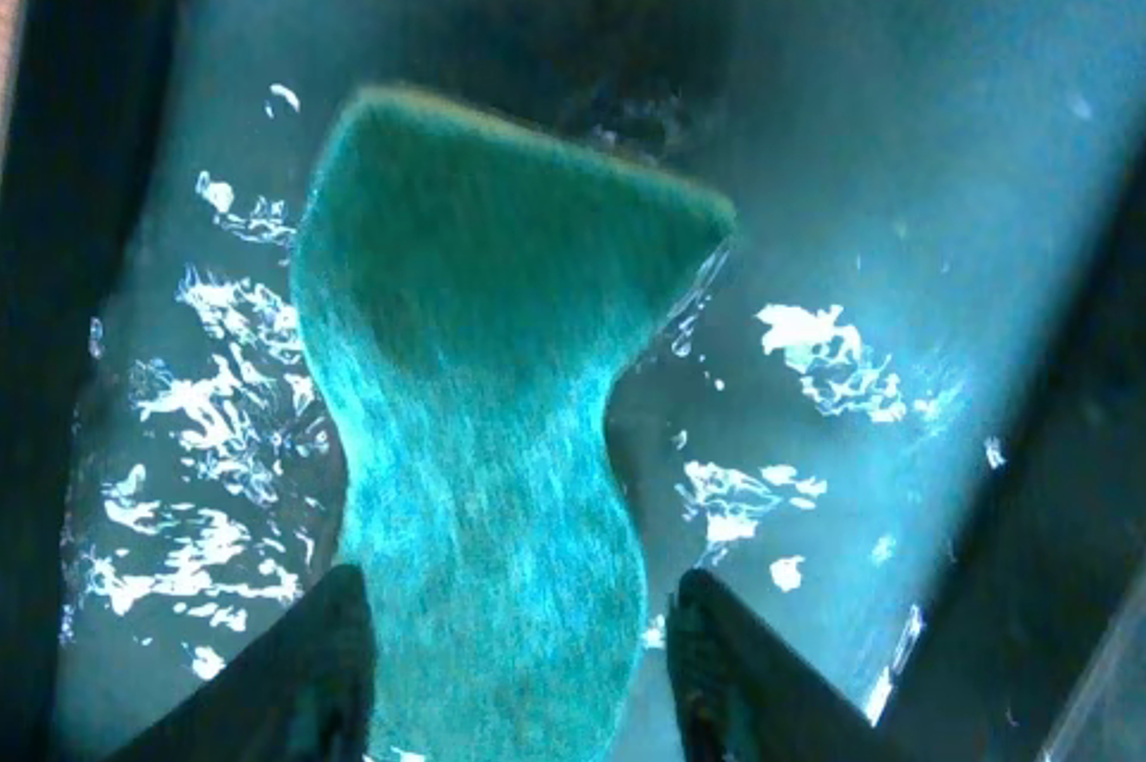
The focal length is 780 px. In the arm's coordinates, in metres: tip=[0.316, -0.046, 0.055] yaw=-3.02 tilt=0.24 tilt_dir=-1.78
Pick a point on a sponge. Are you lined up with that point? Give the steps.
Sponge: at (491, 429)
Where the gripper would land: (500, 507)
Offset right in the image ~ -0.002 m
Offset up in the image ~ 0.012 m
Image right, in the arm's axes = (cos(yaw), sin(yaw)) = (cos(-3.02), sin(-3.02)) = (-0.993, -0.121)
Image up, in the arm's axes = (-sin(yaw), cos(yaw)) = (0.121, -0.993)
Move = offset right * image right + offset up * image up = -0.002 * (-0.993, -0.121) + 0.012 * (0.121, -0.993) = (0.003, -0.012) m
Goal = tip + move = (0.316, -0.046) + (0.003, -0.012) = (0.319, -0.058) m
Distance to move = sqrt(0.003**2 + (-0.012)**2) = 0.012 m
Lined up (within 0.02 m)? 0.012 < 0.02, so yes
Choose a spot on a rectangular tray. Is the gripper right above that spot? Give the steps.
Rectangular tray: at (944, 194)
Where the gripper would land: (500, 507)
Offset right in the image ~ 0.086 m
Offset up in the image ~ 0.049 m
Image right, in the arm's axes = (cos(yaw), sin(yaw)) = (cos(-3.02), sin(-3.02)) = (-0.993, -0.121)
Image up, in the arm's axes = (-sin(yaw), cos(yaw)) = (0.121, -0.993)
Move = offset right * image right + offset up * image up = 0.086 * (-0.993, -0.121) + 0.049 * (0.121, -0.993) = (-0.079, -0.059) m
Goal = tip + move = (0.316, -0.046) + (-0.079, -0.059) = (0.237, -0.105) m
Distance to move = sqrt((-0.079)**2 + (-0.059)**2) = 0.099 m
Lined up (within 0.02 m)? 0.099 >= 0.02, so no
